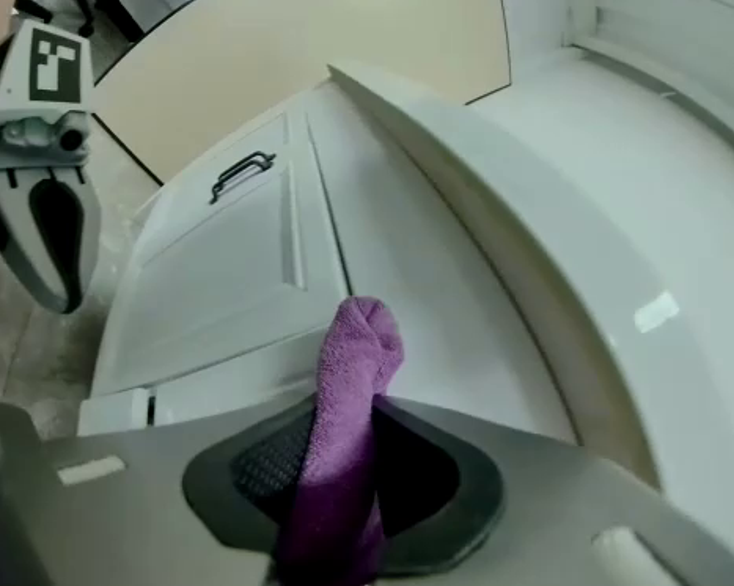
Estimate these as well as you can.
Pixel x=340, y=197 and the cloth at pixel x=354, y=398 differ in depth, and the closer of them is the cloth at pixel x=354, y=398.
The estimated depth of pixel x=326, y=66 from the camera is 676 mm.
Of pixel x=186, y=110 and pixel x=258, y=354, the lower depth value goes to pixel x=258, y=354.
